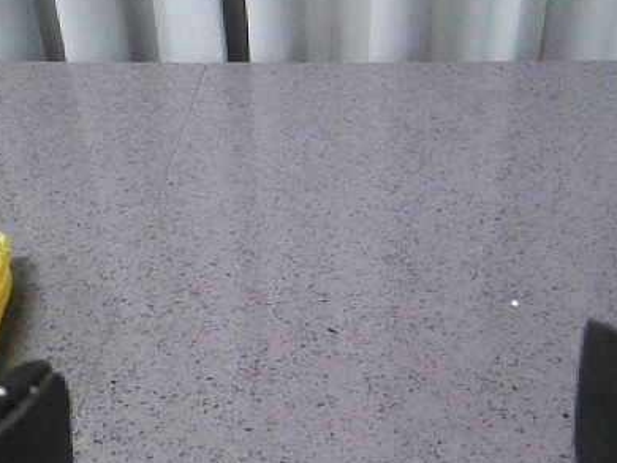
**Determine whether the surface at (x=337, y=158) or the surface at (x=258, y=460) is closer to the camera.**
the surface at (x=258, y=460)

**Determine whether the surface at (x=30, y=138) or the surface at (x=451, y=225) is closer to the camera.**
the surface at (x=451, y=225)

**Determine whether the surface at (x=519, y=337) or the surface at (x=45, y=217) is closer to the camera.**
the surface at (x=519, y=337)

